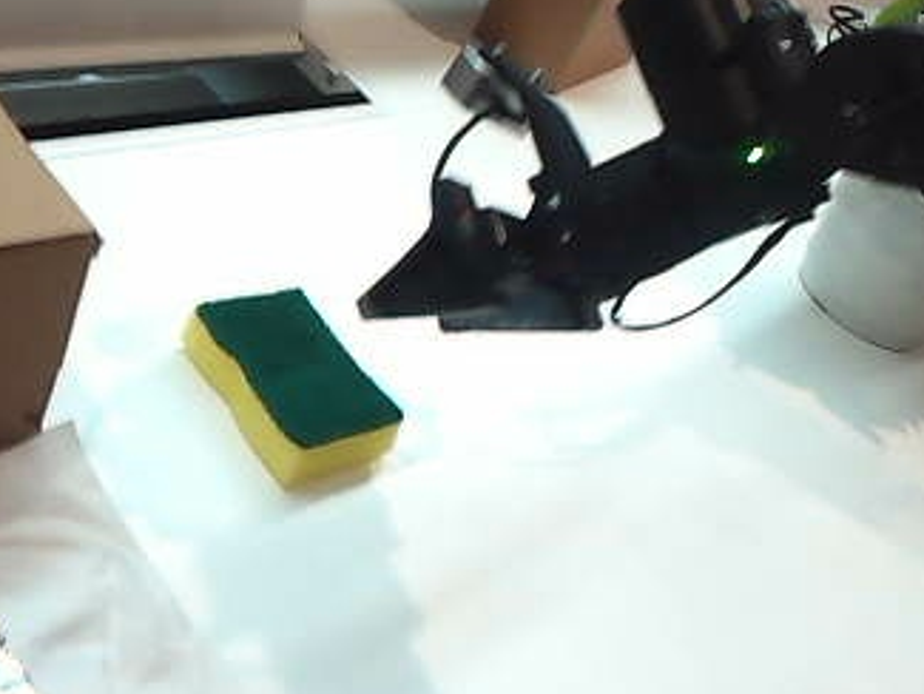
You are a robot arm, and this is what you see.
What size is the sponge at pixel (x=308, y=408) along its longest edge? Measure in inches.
4.4
